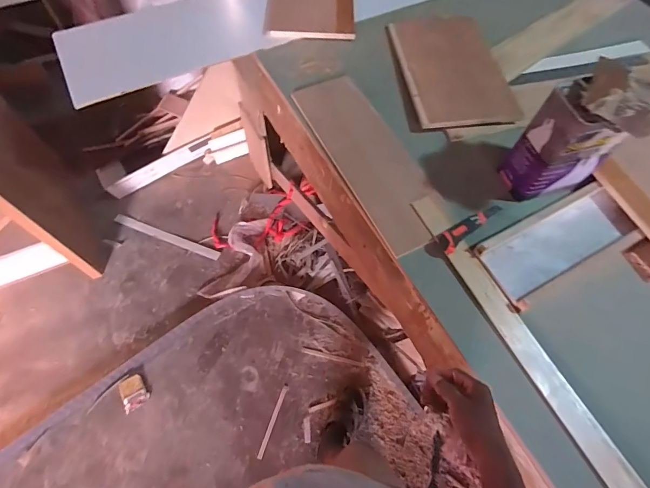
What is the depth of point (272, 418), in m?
1.32
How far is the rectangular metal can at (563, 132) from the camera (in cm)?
74.1
